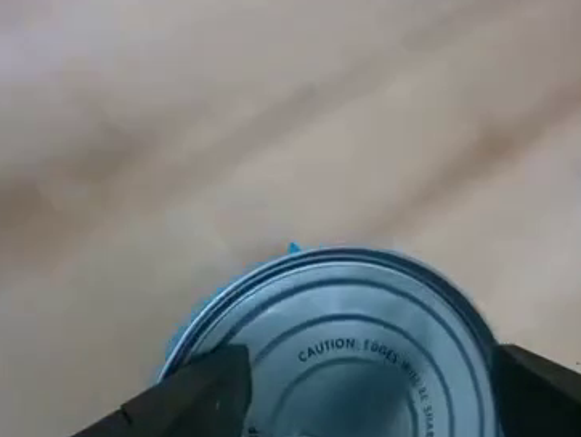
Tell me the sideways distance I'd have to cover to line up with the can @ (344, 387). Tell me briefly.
Probably 6 millimetres left.

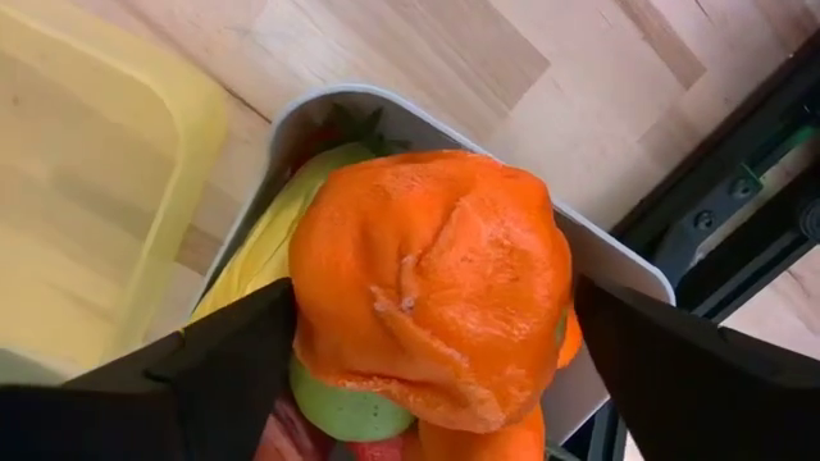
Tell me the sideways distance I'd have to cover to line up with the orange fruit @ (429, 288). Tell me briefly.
Probably 6 millimetres left.

